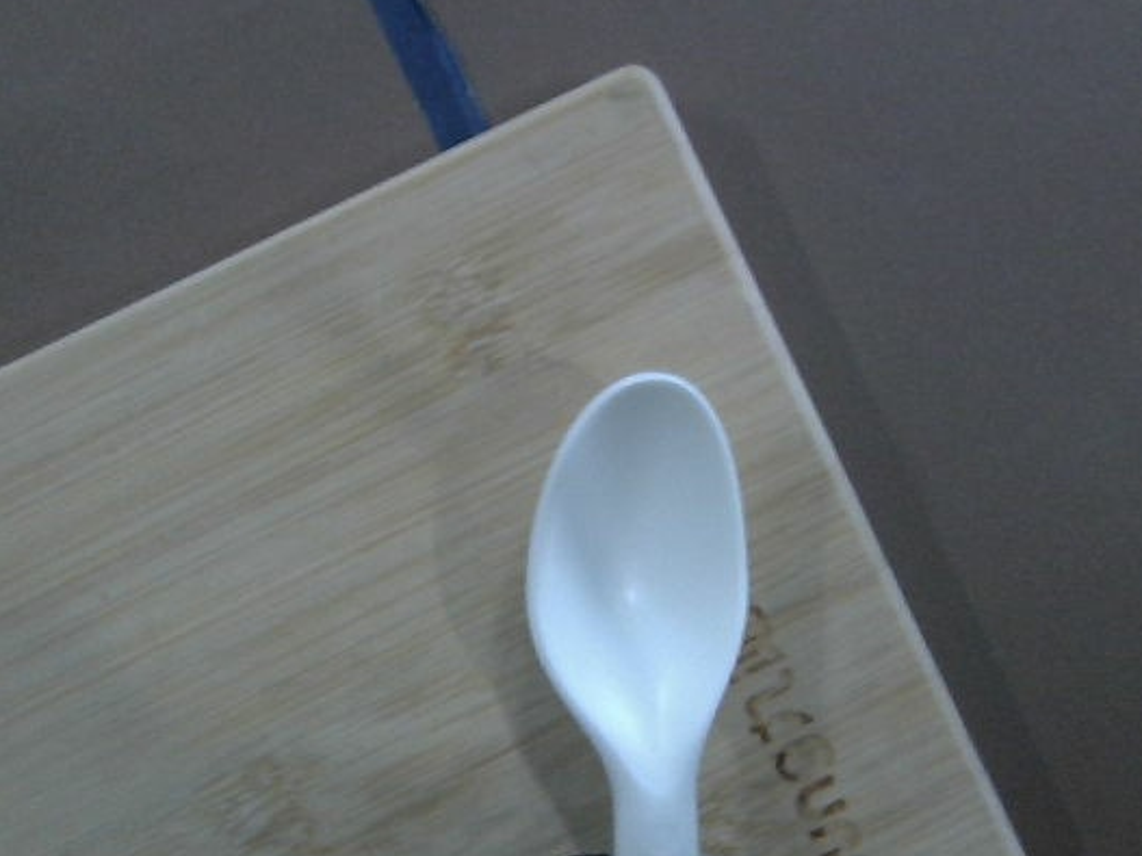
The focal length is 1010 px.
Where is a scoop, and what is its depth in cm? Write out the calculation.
Location: (636, 558)
Endpoints: (531, 633), (742, 633)
Size in the image = 742 - 531 = 211 px
Real size ~ 3.1 cm
Distance = focal length * real size / size in the image = 1010 * 3.1 / 211 = 14.8 cm
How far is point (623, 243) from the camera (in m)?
0.169
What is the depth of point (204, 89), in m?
0.182
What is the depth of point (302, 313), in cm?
16.8
